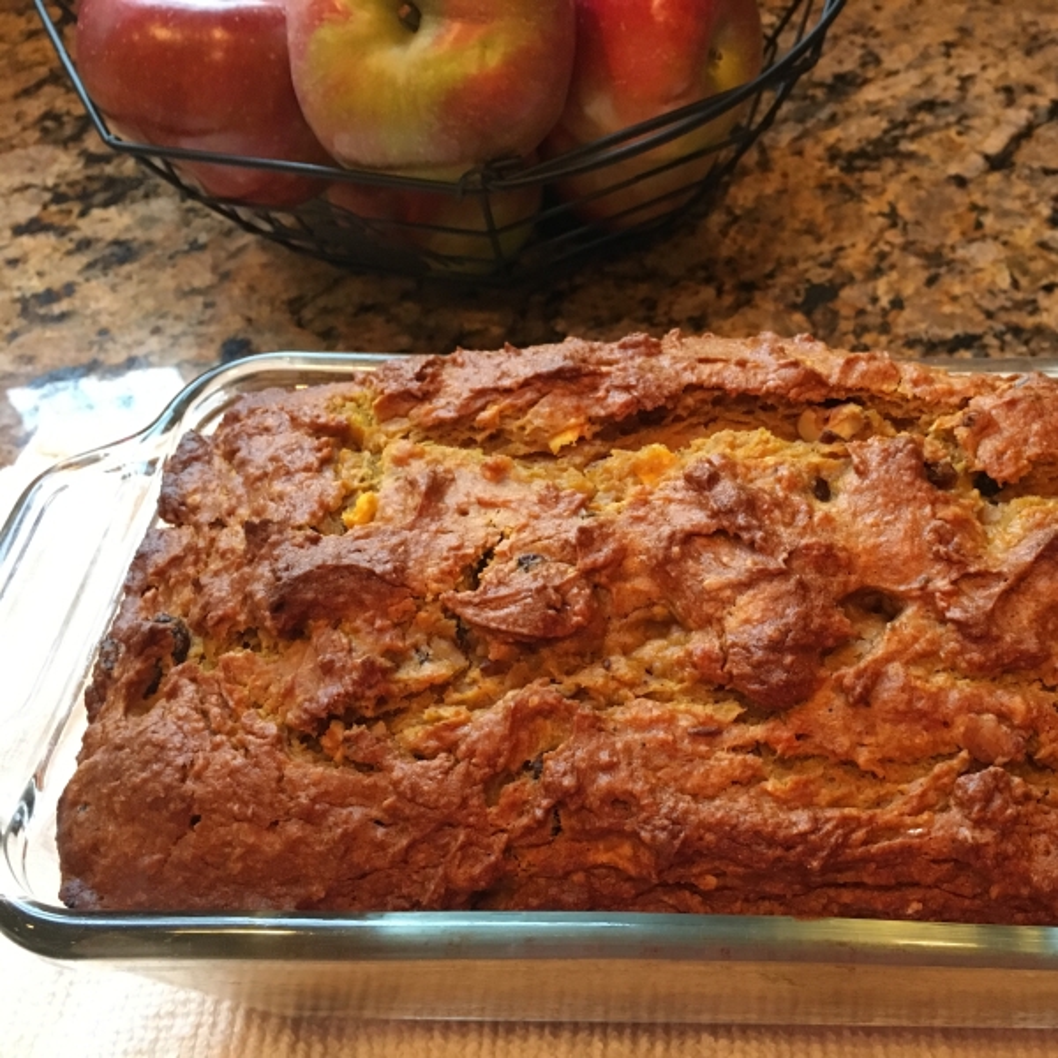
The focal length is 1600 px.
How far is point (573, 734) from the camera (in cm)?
34.9
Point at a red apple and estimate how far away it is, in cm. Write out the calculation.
Location: (445, 223)
Edges: (328, 200), (531, 233)
Apparent size = sqrt((531 - 328)**2 + (233 - 200)**2) = 206 px
Real size ~ 6.0 cm
Depth = focal length * real size / apparent size = 1600 * 6.0 / 206 = 46.6 cm
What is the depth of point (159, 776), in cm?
35.3
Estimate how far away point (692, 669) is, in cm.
35.4
